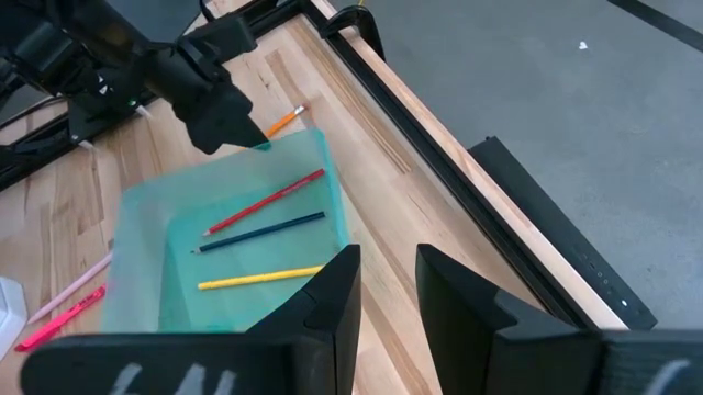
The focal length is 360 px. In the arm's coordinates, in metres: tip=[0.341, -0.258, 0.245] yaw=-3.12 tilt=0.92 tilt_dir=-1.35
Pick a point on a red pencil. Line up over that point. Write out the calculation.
Red pencil: at (264, 202)
Going straight down, the gripper lands at: (440, 357)
Gap right in the picture ≈ -0.195 m
Gap up in the picture ≈ 0.182 m
Picture right, in the arm's axes = (cos(yaw), sin(yaw)) = (cos(-3.12), sin(-3.12)) = (-1.000, -0.022)
Picture up, in the arm's axes = (-sin(yaw), cos(yaw)) = (0.022, -1.000)
Move = gap right × picture right + gap up × picture up = -0.195 × (-1.000, -0.022) + 0.182 × (0.022, -1.000) = (0.199, -0.178) m
New position = tip + move = (0.341, -0.258) + (0.199, -0.178) = (0.540, -0.436) m
Distance to move = √(0.199² + (-0.178)²) = 0.267 m
Already lined up (within 0.02 m)? 0.267 ≥ 0.02, so no
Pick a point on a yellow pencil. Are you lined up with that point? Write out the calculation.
Yellow pencil: at (260, 279)
Going straight down, the gripper lands at: (440, 357)
Gap right in the picture ≈ -0.187 m
Gap up in the picture ≈ 0.085 m
Picture right, in the arm's axes = (cos(yaw), sin(yaw)) = (cos(-3.12), sin(-3.12)) = (-1.000, -0.022)
Picture up, in the arm's axes = (-sin(yaw), cos(yaw)) = (0.022, -1.000)
Move = gap right × picture right + gap up × picture up = -0.187 × (-1.000, -0.022) + 0.085 × (0.022, -1.000) = (0.189, -0.081) m
New position = tip + move = (0.341, -0.258) + (0.189, -0.081) = (0.530, -0.339) m
Distance to move = √(0.189² + (-0.081)²) = 0.206 m
Lined up (within 0.02 m)? 0.206 ≥ 0.02, so no
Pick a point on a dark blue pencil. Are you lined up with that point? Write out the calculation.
Dark blue pencil: at (261, 232)
Going straight down, the gripper lands at: (440, 357)
Gap right in the picture ≈ -0.194 m
Gap up in the picture ≈ 0.143 m
Picture right, in the arm's axes = (cos(yaw), sin(yaw)) = (cos(-3.12), sin(-3.12)) = (-1.000, -0.022)
Picture up, in the arm's axes = (-sin(yaw), cos(yaw)) = (0.022, -1.000)
Move = gap right × picture right + gap up × picture up = -0.194 × (-1.000, -0.022) + 0.143 × (0.022, -1.000) = (0.197, -0.139) m
New position = tip + move = (0.341, -0.258) + (0.197, -0.139) = (0.538, -0.397) m
Distance to move = √(0.197² + (-0.139)²) = 0.241 m
Lined up (within 0.02 m)? 0.241 ≥ 0.02, so no
